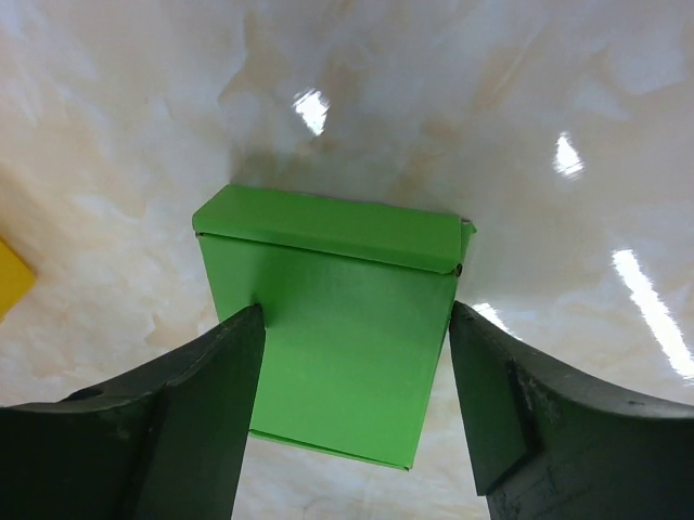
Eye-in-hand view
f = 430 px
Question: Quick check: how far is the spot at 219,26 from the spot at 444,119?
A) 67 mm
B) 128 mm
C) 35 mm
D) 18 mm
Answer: A

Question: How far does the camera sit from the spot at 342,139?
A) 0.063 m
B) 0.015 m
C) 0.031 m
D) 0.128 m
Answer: D

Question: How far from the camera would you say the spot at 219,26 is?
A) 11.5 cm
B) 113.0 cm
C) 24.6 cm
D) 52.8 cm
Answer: A

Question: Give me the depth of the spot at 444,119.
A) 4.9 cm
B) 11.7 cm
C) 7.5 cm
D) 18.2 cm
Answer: B

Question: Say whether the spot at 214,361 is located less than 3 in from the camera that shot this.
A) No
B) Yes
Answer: A

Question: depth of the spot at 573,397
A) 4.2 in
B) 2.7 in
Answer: B

